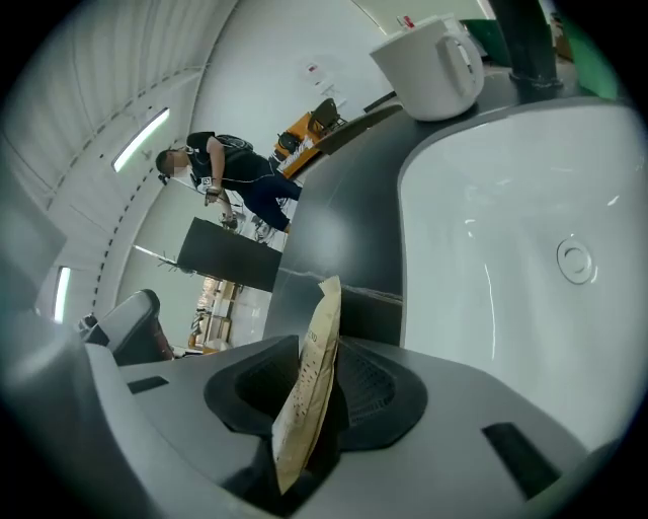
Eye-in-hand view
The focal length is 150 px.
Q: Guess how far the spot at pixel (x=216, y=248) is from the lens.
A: 988mm
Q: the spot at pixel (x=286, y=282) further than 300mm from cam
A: nope
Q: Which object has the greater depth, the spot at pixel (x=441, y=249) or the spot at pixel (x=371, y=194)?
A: the spot at pixel (x=371, y=194)
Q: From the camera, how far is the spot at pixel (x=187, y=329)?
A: 2532mm
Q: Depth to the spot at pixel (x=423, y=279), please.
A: 97mm
